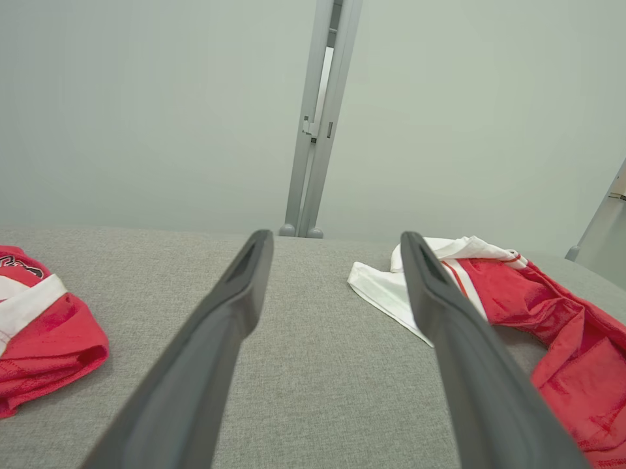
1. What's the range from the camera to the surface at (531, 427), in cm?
Roughly 5.1cm
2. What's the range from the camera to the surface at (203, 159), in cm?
Roughly 68.7cm
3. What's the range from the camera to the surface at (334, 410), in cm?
Roughly 23.5cm
